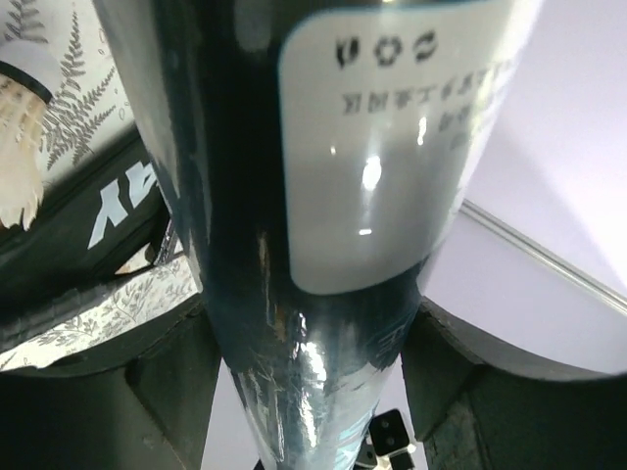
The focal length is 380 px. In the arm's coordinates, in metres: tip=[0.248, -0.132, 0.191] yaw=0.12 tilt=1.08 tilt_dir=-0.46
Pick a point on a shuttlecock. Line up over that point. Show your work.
Shuttlecock: at (26, 112)
Spot straight below the gripper: (7, 89)
Error right in the picture ≈ -0.003 m
Error up in the picture ≈ -0.010 m
Picture right, in the arm's axes = (cos(yaw), sin(yaw)) = (cos(0.12), sin(0.12)) = (0.993, 0.120)
Picture up, in the arm's axes = (-sin(yaw), cos(yaw)) = (-0.120, 0.993)
Move = error right · picture right + error up · picture up = -0.003 · (0.993, 0.120) + (-0.010) · (-0.120, 0.993) = (-0.002, -0.010) m
Goal = tip + move = (0.248, -0.132) + (-0.002, -0.010) = (0.246, -0.142) m
Distance to move = √((-0.002)² + (-0.010)²) = 0.010 m
Lined up to begin with (within 0.02 m)? 0.010 < 0.02, so yes
